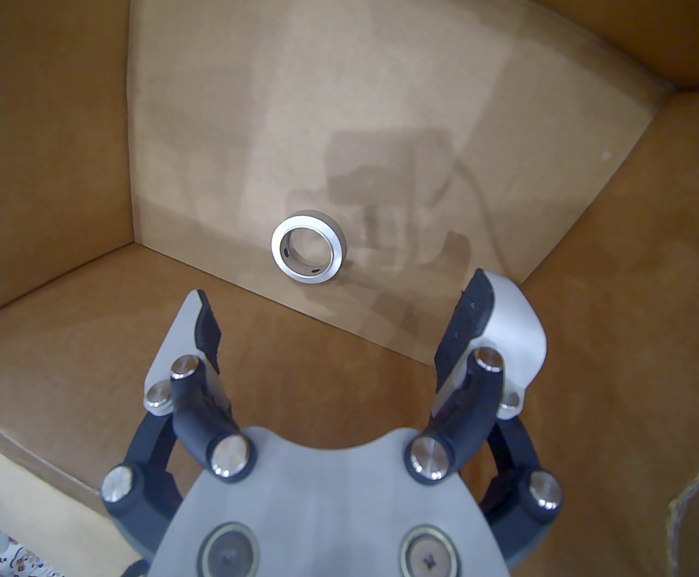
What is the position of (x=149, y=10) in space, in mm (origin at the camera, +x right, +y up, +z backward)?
(-105, 155, -135)

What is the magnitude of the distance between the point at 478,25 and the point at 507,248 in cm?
11.7

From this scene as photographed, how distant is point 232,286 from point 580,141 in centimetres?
24.9

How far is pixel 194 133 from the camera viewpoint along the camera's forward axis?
167 mm

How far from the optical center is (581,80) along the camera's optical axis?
11.1cm

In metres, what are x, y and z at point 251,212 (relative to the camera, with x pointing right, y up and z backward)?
(-0.059, 0.047, -0.185)

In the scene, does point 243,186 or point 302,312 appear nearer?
point 243,186

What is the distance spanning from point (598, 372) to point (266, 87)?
8.44 inches

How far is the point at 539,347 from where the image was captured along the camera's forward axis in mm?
76

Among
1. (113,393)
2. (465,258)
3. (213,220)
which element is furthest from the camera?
(213,220)

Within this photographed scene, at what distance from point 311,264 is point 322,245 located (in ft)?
0.060

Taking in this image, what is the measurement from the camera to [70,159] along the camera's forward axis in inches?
5.89

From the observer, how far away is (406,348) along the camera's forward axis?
21.4cm

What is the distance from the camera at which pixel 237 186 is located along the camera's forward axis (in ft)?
0.584

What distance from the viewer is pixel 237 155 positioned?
0.167 m

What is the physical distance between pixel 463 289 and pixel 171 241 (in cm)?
22.9

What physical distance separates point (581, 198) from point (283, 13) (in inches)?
7.42

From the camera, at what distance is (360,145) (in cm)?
14.8

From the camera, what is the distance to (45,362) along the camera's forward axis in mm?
129

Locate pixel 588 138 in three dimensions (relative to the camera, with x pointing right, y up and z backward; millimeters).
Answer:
(134, 74, -122)

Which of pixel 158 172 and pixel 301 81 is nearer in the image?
pixel 301 81

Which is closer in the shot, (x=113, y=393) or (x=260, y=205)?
(x=113, y=393)

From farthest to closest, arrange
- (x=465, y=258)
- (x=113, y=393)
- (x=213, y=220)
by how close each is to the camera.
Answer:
1. (x=213, y=220)
2. (x=465, y=258)
3. (x=113, y=393)
